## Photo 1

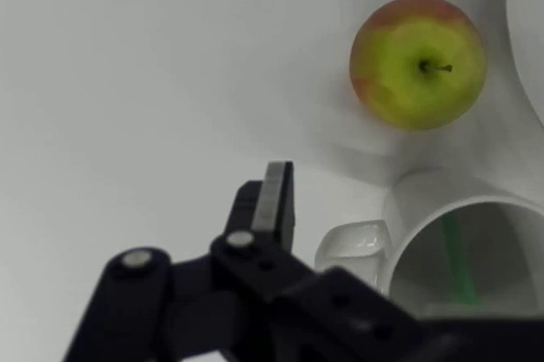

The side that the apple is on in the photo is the right.
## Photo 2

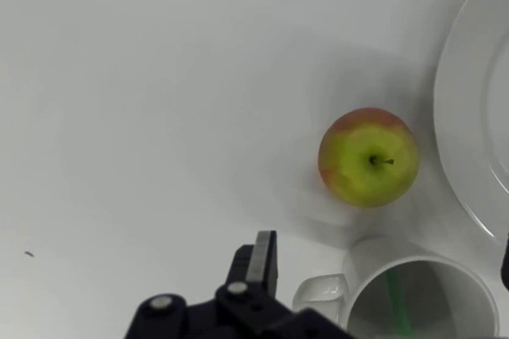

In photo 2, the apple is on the right.
